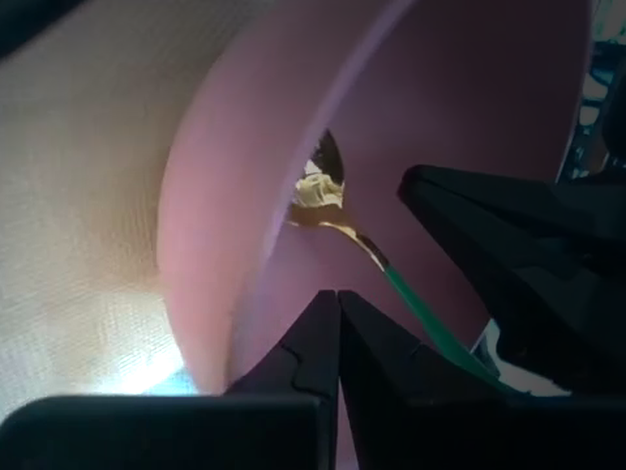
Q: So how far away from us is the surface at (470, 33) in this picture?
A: 144 mm
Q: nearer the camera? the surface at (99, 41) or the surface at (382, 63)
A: the surface at (99, 41)
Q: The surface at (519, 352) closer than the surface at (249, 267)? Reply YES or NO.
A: NO
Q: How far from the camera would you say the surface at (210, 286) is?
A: 84 mm
